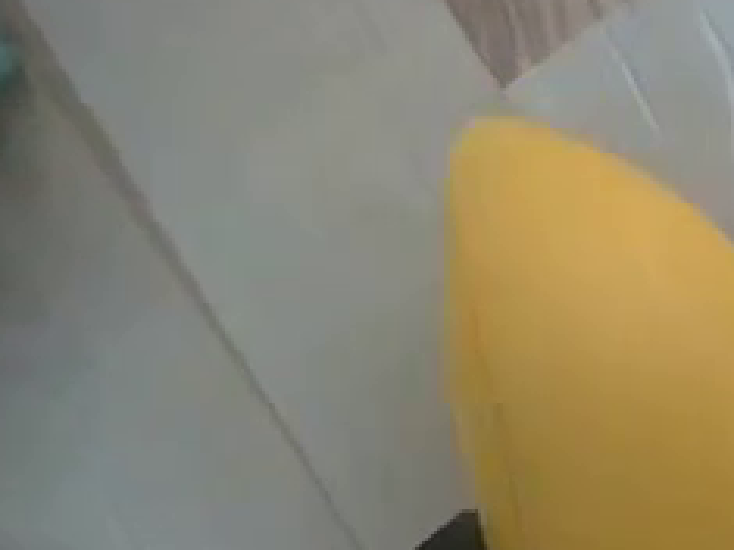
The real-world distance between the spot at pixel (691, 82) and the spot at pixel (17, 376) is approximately 9.1 cm.
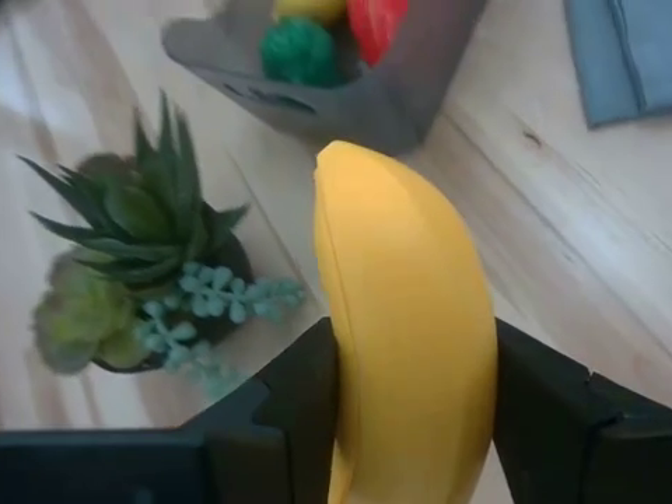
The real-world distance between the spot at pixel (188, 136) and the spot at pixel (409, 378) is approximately 16.6 cm.
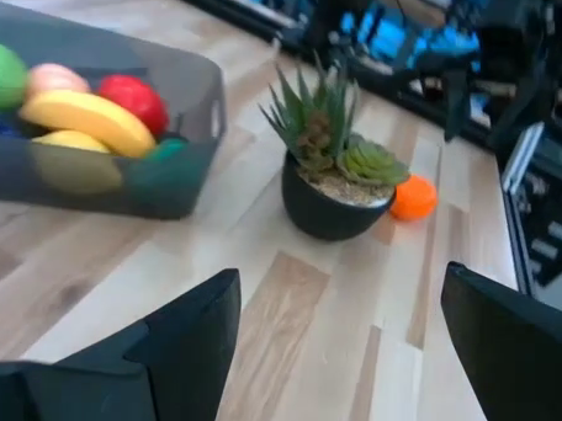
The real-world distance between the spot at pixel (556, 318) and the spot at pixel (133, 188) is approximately 26.5 cm.
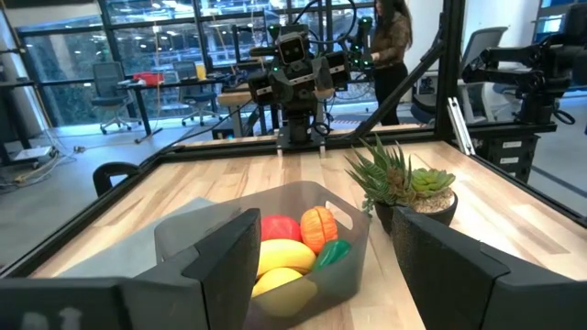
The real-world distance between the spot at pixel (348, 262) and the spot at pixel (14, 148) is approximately 501.0 cm.
